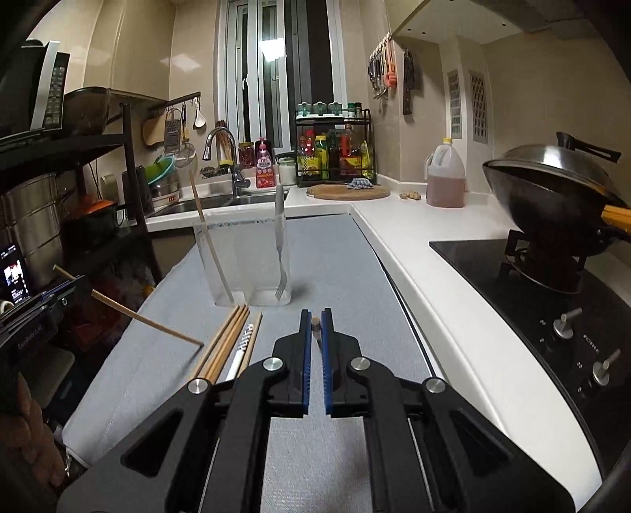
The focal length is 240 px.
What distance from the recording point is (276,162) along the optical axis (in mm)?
1297

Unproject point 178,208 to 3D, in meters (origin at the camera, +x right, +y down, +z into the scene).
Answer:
(-0.708, -0.260, 1.095)

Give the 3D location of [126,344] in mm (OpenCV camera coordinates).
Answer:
(-313, 143, 292)

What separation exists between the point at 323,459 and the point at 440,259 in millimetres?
374

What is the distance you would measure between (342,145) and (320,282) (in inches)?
36.42

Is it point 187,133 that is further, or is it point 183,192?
point 183,192

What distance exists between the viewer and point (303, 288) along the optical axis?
0.440 meters

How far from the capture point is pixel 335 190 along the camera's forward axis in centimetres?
95.7

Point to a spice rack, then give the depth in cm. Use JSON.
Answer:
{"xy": [335, 146], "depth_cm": 117.9}

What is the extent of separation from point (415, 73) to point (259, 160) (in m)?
0.897

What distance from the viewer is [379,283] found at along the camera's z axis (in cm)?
43.1

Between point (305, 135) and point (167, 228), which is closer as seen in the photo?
point (167, 228)

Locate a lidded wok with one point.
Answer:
(551,190)

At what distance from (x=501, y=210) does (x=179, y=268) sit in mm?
1110

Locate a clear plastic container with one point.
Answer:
(252, 272)

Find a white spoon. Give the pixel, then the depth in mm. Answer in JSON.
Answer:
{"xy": [240, 353], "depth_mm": 293}

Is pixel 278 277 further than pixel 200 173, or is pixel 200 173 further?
pixel 200 173

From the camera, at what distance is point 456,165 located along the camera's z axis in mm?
695

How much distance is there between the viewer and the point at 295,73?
1142mm

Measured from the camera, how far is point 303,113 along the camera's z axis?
3.493ft

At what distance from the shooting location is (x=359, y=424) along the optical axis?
0.658ft

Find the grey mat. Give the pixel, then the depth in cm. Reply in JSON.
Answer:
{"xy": [338, 268], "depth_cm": 49.3}

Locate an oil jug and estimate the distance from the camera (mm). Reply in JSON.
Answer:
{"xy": [444, 182], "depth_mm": 720}
